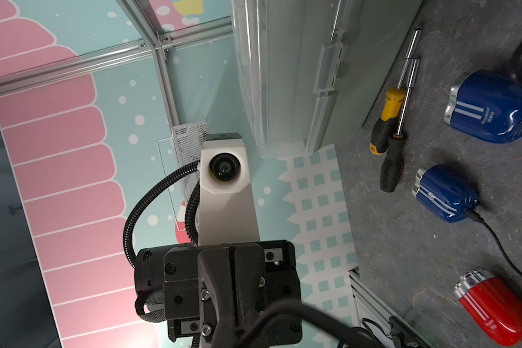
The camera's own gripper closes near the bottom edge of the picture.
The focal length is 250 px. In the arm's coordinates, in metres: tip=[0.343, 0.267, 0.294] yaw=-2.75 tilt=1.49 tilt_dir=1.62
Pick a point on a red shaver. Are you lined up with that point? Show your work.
Red shaver: pixel (495, 308)
Going straight down, the gripper lands: right of the picture
Error right in the picture ≈ 0.141 m (measured in the arm's xy plane; from this camera angle, the point appears left of the landing spot)
Error up in the picture ≈ -0.172 m
Picture right, in the arm's axes = (cos(yaw), sin(yaw)) = (cos(-2.75), sin(-2.75)) = (-0.924, -0.382)
Picture up, in the arm's axes = (-sin(yaw), cos(yaw)) = (0.382, -0.924)
Move = error right · picture right + error up · picture up = 0.141 · (-0.924, -0.382) + (-0.172) · (0.382, -0.924) = (-0.196, 0.105) m
Goal = tip + move = (0.343, 0.267) + (-0.196, 0.105) = (0.147, 0.372) m
Distance to move = √((-0.196)² + 0.105²) = 0.222 m
Lined up (within 0.02 m)? 0.222 ≥ 0.02, so no
